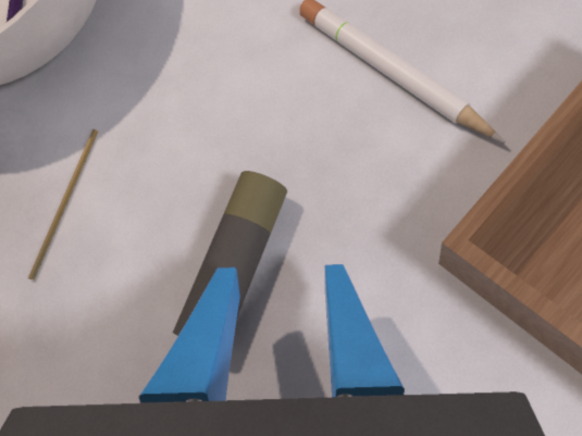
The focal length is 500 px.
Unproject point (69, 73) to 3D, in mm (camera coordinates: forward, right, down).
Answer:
(272, -118, -77)

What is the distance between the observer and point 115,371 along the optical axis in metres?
0.210

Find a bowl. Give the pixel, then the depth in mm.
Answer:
[28, 27], 218 mm

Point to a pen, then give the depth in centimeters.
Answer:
(396, 67), 21.5 centimeters

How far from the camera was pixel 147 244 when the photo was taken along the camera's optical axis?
0.742ft

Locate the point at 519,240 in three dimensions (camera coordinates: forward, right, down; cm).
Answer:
(18.5, 8.6, 0.9)

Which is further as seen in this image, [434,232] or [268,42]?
[268,42]

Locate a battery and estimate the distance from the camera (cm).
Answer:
(239, 236), 19.4 cm

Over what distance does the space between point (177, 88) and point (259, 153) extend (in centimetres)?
5.9

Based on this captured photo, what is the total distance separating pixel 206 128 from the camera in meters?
0.239

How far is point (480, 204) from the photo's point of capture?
16.6 centimetres

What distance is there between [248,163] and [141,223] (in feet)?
0.183

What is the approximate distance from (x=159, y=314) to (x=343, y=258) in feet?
0.268

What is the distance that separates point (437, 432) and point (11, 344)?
0.656 ft

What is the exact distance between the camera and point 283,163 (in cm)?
22.3

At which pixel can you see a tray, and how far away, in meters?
(578, 228), 0.182 meters

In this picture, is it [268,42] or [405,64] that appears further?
[268,42]

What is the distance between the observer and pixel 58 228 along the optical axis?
0.240 metres

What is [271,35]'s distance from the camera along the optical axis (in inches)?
9.76

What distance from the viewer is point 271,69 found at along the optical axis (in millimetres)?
241
